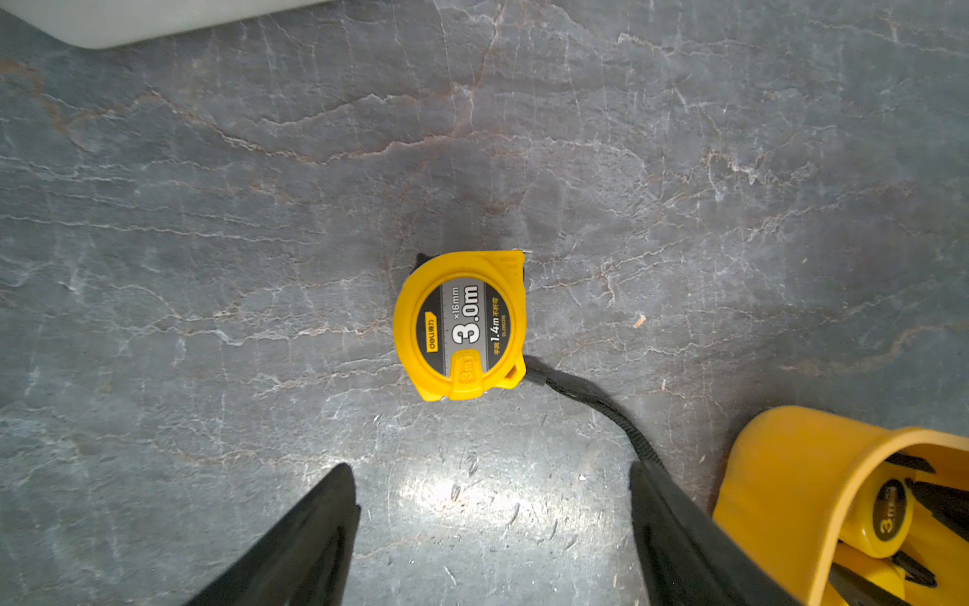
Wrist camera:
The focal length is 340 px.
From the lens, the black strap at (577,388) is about 19cm away.
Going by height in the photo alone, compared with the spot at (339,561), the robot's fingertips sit higher.
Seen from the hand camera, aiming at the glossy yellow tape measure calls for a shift up.
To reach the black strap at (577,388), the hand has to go right.
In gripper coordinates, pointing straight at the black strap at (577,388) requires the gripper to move down.
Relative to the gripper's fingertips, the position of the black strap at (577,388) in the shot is higher.
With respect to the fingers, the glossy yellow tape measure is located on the left.
